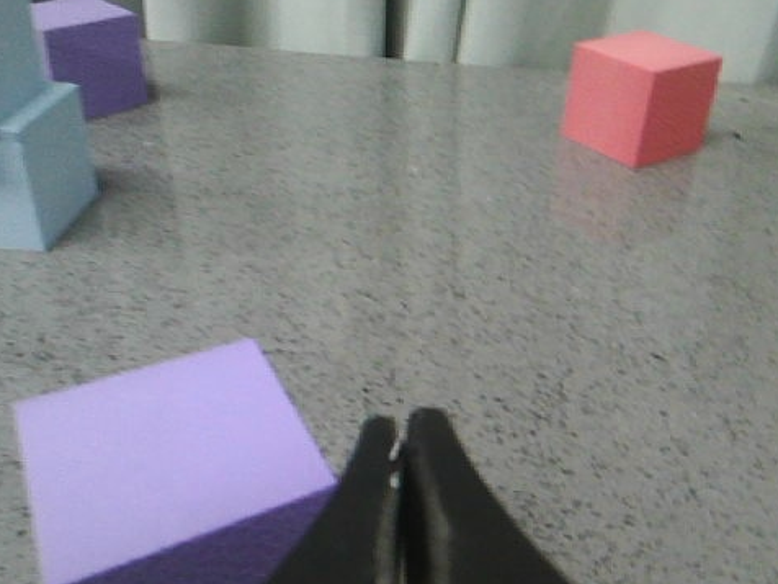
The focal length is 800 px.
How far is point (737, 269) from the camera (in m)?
0.380
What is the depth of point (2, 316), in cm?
32.9
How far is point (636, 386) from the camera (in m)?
0.304
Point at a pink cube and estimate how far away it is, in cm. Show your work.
Pixel: (639, 102)
Edges: (569, 83), (708, 114)
Span in pixels = √((708 - 569)² + (114 - 83)²) = 142 px
Physical span ≈ 8.4 cm
Distance = focal length × physical span / span in pixels = 800 × 8.4 / 142 = 47.3 cm
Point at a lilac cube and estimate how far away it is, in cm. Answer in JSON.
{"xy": [90, 36], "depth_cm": 48.8}
